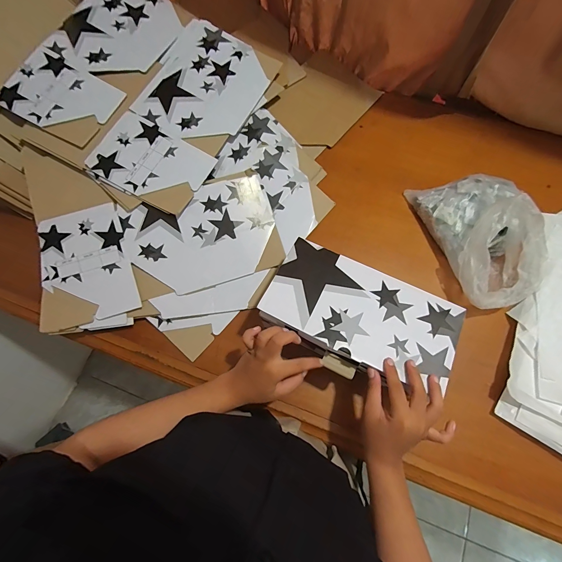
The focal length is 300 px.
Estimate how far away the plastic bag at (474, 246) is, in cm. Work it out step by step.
Edge pixels: (453, 181), (525, 299)
Physical size: about 24.8 cm
Apparent size = sqrt((525 - 453)^2 + (299 - 181)^2) = 138 px
Distance from the camera = focal length * physical size / apparent size = 300 * 24.8 / 138 = 53.9 cm
